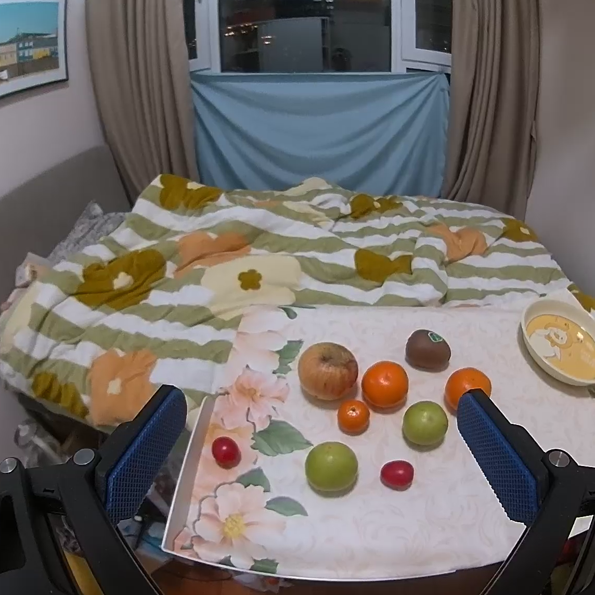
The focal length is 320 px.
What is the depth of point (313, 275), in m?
0.894
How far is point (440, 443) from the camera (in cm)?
32.8
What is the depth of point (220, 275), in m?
0.862
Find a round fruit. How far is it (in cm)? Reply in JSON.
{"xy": [384, 383], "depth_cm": 35.8}
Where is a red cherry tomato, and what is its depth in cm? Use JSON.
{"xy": [225, 451], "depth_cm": 30.6}
